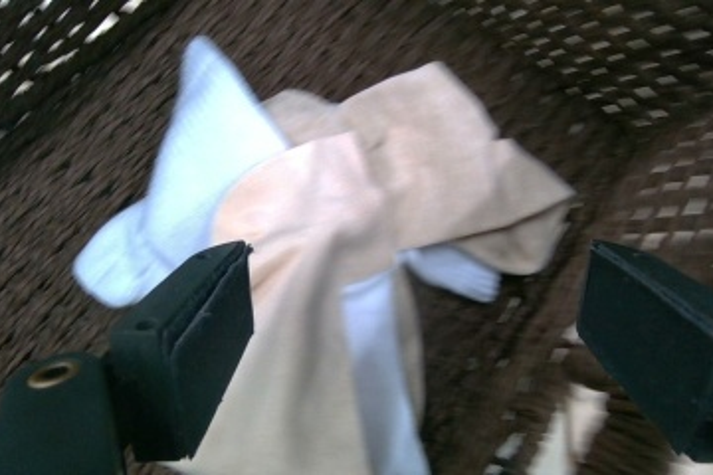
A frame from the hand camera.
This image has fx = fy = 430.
Say the depth of the pale beige cloth. Give it in mm. Leave out the unit.
202
Along whichever side is longest, how long is the white sock at (444, 266) (mm)? Leave out the unit.
48
How much is the width of the white sock at (444, 266) (mm)? Leave out the unit.
19
